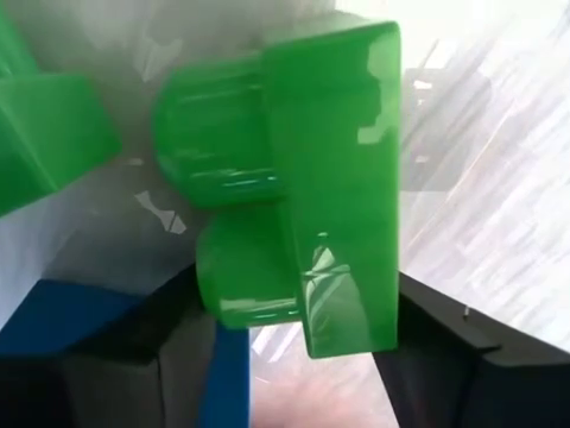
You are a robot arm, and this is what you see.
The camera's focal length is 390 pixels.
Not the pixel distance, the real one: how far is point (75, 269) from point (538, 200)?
It's about 4.9 inches.
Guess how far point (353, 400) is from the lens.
5.5 inches from the camera.
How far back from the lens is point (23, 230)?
I'd say 3.8 inches.
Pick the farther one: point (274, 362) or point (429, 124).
point (274, 362)
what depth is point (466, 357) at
Estimated at 2.6 inches.
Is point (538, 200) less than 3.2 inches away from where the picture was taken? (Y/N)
N
